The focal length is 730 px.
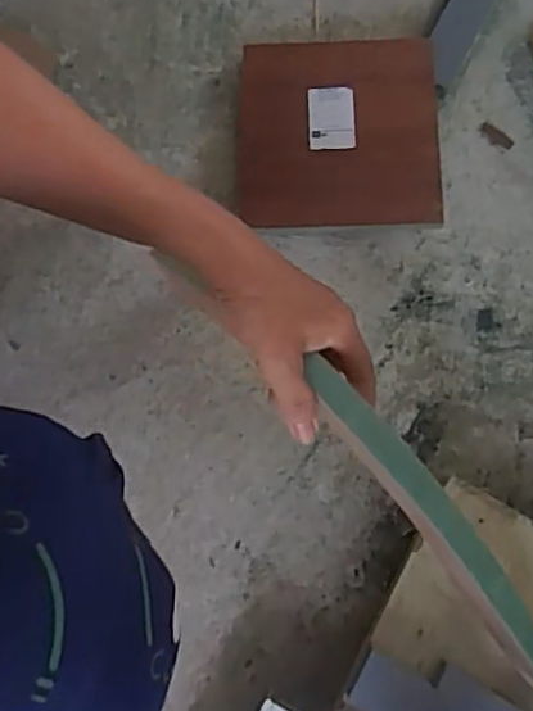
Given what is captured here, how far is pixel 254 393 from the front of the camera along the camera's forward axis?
62.6cm

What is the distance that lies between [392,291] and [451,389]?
0.096m

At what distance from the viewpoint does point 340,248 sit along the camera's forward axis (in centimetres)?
63.7

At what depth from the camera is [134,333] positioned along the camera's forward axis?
2.083 ft

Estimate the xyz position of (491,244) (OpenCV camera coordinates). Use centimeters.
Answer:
(19.9, -10.0, 62.7)

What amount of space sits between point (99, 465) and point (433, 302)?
0.387m

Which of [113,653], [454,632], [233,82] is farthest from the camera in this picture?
[233,82]

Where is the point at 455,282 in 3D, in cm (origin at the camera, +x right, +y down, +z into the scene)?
(16.5, -6.5, 62.6)

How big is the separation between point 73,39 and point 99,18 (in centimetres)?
3.3

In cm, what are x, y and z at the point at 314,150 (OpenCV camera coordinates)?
(4.2, -18.2, 62.5)

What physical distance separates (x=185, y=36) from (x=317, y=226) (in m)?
0.231

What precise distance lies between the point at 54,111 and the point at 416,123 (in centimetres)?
35.6

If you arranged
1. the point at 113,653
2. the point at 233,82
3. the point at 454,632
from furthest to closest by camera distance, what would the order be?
the point at 233,82 > the point at 454,632 > the point at 113,653

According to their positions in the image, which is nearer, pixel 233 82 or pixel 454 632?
pixel 454 632

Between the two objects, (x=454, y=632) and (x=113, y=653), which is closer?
(x=113, y=653)

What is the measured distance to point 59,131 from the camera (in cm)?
35.6

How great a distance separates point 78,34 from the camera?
2.169 feet

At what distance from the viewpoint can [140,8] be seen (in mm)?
668

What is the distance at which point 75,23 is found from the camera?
0.663 meters

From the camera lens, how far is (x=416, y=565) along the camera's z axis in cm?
56.4

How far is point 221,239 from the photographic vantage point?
392mm

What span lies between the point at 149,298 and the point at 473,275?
280 mm
